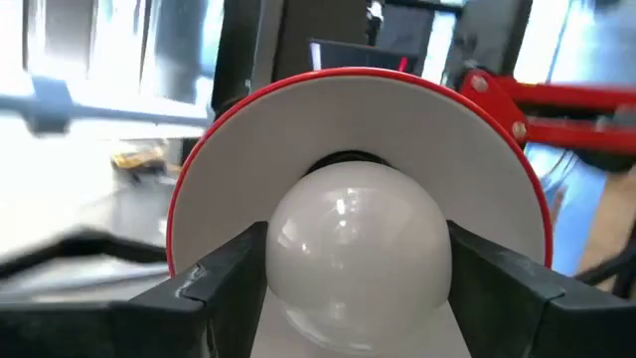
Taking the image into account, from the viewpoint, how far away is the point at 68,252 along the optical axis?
581 millimetres

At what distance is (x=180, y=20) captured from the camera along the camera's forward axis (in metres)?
2.352

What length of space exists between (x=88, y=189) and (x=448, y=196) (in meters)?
2.794

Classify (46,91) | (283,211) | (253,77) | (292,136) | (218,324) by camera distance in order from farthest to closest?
(253,77), (46,91), (292,136), (283,211), (218,324)

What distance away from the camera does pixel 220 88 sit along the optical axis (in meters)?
3.206

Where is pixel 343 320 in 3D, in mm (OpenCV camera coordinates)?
(5, 37, 84)

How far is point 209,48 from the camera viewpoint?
2811 millimetres

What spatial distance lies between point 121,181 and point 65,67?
1.256 meters

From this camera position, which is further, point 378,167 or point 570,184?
point 570,184

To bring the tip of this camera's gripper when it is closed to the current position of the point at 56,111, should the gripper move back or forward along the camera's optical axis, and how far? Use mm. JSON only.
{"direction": "forward", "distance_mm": 992}

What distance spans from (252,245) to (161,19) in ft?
8.494

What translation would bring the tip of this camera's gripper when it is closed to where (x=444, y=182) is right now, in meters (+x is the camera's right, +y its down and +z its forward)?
(0.035, -0.018, 0.013)

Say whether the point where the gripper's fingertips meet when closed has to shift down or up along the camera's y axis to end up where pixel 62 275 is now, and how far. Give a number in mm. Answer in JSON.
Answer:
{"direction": "down", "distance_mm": 138}

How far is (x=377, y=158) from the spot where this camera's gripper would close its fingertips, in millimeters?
32

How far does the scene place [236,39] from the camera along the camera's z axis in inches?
123.04

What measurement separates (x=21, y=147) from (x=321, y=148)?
7.879ft

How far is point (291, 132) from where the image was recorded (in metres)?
0.118

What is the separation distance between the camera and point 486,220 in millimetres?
119

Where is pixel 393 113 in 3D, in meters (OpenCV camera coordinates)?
(0.024, -0.023, 0.113)

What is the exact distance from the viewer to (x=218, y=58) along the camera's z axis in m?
3.149

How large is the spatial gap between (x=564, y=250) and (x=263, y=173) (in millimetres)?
2307

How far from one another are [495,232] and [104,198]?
2.941 metres

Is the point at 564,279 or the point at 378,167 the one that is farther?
the point at 378,167

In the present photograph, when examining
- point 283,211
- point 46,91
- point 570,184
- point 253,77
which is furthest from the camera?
point 253,77

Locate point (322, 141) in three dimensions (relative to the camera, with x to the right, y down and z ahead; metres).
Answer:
(-0.001, -0.014, 0.121)

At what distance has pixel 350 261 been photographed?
8.4 cm

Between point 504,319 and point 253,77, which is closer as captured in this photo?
point 504,319
